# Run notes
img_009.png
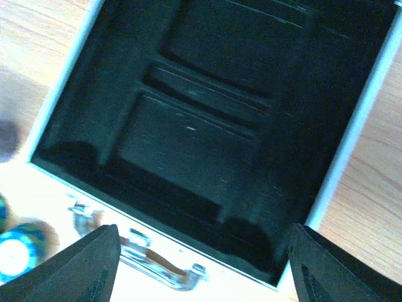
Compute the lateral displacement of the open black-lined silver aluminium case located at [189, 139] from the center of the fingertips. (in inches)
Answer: 0.5 inches to the left
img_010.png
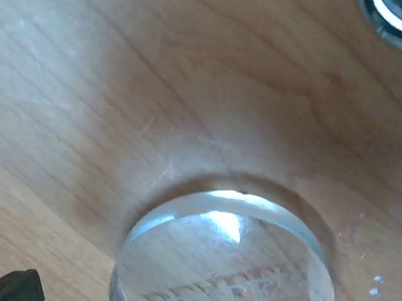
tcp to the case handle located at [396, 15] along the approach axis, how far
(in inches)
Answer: approx. 0.5 inches
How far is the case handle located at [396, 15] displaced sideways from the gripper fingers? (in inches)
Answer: 1.3 inches to the right
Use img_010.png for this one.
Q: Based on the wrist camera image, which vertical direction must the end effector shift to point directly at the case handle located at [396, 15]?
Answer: up
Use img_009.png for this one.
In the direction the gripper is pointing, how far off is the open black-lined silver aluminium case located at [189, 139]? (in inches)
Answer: approx. 4.2 inches
